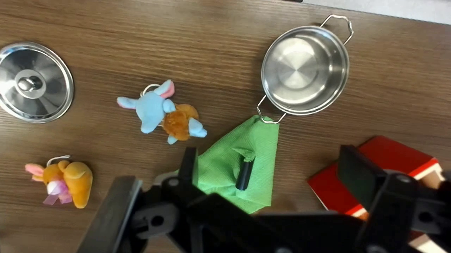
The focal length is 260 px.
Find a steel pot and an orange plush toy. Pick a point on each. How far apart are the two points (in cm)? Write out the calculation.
Steel pot: at (299, 71), depth ≈ 32.0 cm
Orange plush toy: at (79, 182), depth ≈ 32.5 cm
Difference across the image ≈ 30.8 cm
Depth difference = 32.5 − 32.0 = 0.5 cm
Straight-line distance = √(difference across the image² + depth difference²) = √(30.8² + 0.5²) = 30.8 cm
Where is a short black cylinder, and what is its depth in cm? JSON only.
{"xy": [245, 175], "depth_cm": 31.6}
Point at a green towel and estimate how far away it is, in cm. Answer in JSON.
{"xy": [262, 175], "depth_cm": 32.9}
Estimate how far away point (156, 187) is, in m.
0.115
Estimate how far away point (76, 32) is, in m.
0.302
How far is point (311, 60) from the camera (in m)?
0.316
